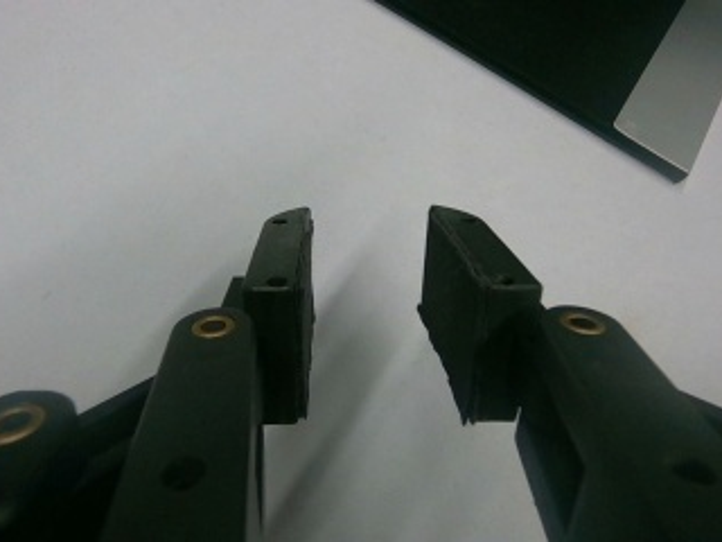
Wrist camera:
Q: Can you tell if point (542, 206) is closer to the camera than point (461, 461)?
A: No.
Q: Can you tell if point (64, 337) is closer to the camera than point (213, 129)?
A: Yes.
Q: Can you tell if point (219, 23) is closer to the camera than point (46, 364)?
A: No.
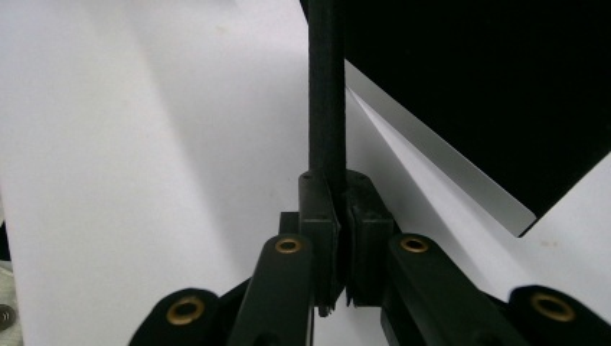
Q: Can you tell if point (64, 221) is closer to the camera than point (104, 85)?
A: Yes.
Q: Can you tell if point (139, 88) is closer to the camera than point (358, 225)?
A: No.
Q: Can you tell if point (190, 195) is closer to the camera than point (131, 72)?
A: Yes.
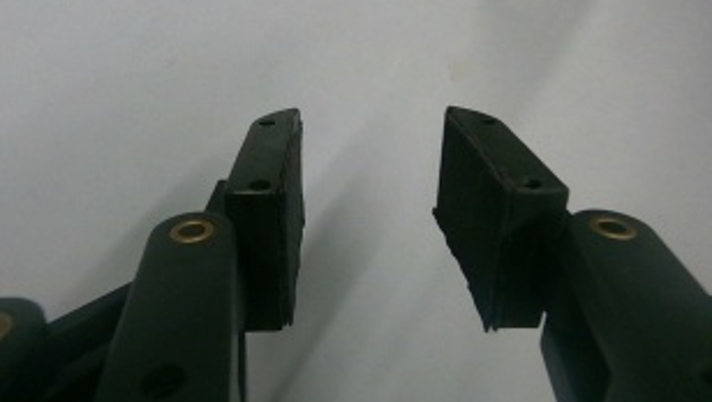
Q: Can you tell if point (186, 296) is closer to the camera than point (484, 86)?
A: Yes.
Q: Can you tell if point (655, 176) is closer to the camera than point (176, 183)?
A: No.
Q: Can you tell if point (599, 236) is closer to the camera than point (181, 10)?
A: Yes.
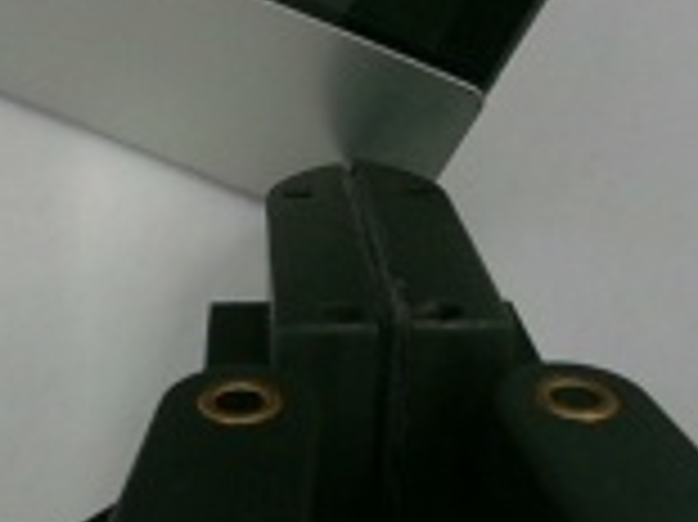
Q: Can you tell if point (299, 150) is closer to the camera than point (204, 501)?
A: No.
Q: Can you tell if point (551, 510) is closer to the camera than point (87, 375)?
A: Yes.
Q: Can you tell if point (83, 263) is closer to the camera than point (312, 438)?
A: No.
